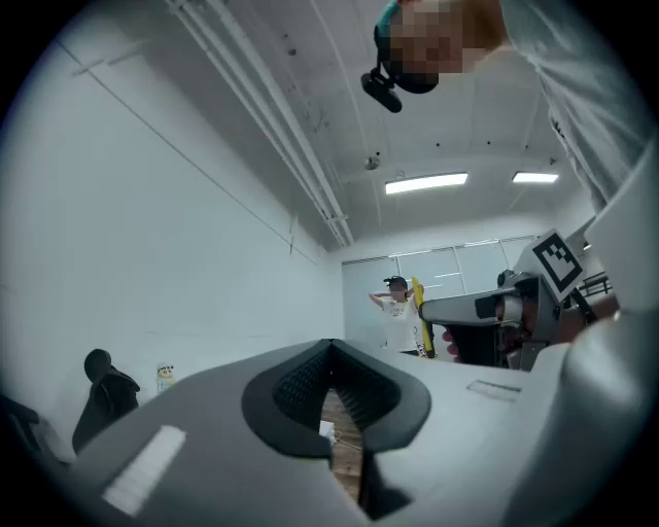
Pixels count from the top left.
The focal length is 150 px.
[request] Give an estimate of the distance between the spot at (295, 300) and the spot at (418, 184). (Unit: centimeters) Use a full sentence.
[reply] The Euclidean distance from the spot at (295, 300) to the spot at (418, 184) measures 246 cm.
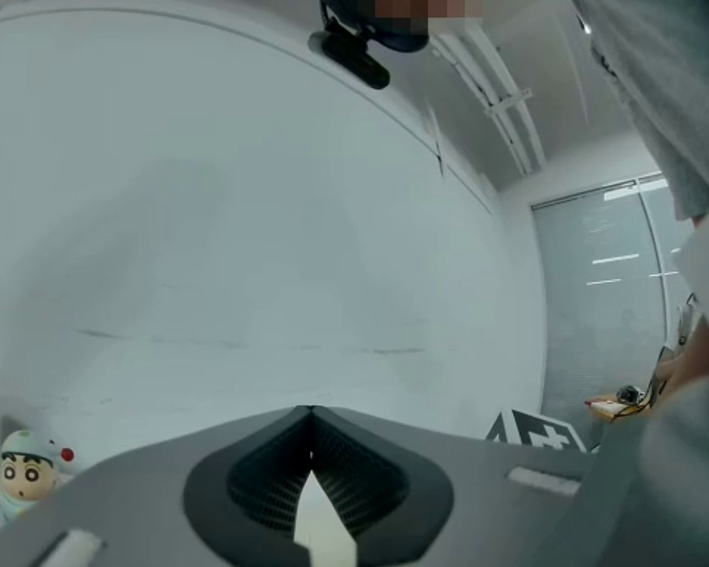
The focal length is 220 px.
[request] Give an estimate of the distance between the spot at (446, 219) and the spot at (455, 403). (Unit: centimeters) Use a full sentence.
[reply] The Euclidean distance from the spot at (446, 219) to the spot at (455, 403) measures 92 cm.
